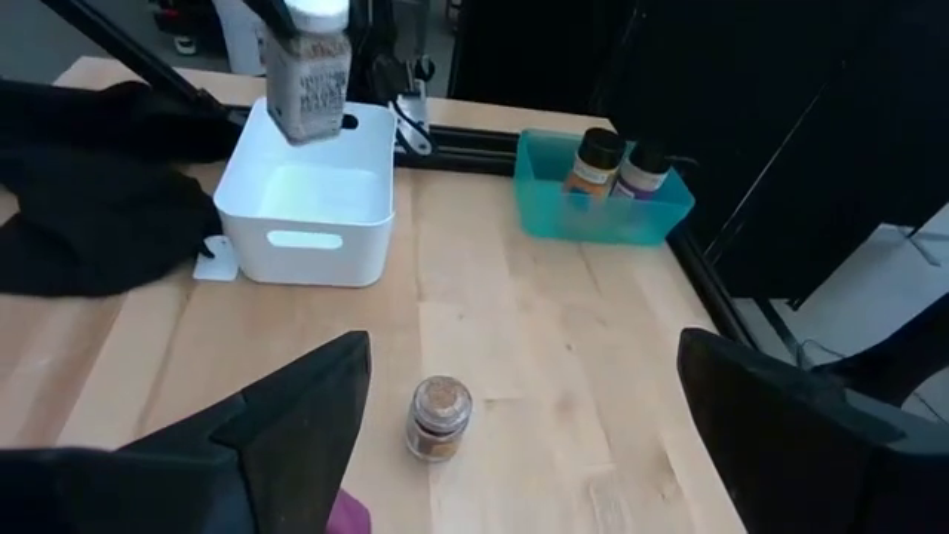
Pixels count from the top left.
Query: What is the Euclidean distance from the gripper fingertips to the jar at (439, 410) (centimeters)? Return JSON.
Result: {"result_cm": 20.8}
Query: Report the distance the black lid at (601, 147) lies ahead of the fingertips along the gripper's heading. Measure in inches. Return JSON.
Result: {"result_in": 15.7}
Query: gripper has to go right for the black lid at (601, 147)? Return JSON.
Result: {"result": true}
